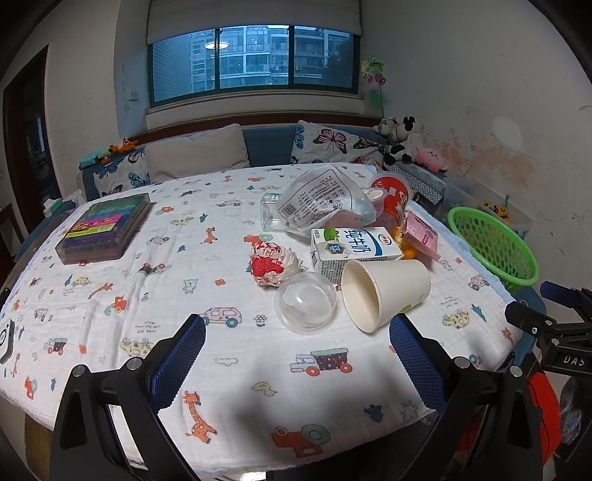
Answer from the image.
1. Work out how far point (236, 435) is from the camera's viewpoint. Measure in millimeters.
136 mm
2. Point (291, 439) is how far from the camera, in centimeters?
13.7 cm
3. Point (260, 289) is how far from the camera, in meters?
0.270 m
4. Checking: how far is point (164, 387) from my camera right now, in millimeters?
62 mm
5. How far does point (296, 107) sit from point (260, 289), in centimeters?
200.1 cm
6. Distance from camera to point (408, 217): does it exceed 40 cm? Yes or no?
No
